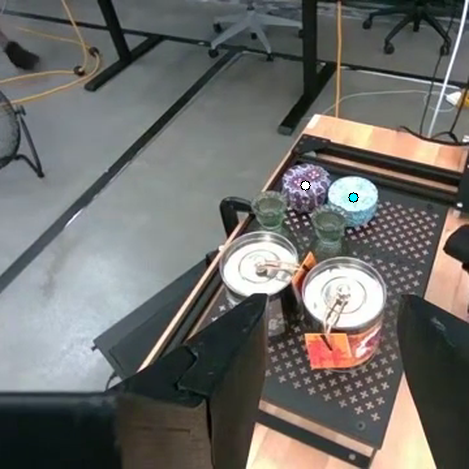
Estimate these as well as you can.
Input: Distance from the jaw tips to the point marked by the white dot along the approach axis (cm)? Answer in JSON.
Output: {"answer_cm": 43.5}
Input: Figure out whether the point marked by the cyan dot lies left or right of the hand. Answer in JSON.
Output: {"answer": "right"}
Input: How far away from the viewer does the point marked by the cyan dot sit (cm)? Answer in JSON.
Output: {"answer_cm": 52.5}
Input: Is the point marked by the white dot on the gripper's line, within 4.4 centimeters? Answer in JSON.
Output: {"answer": false}
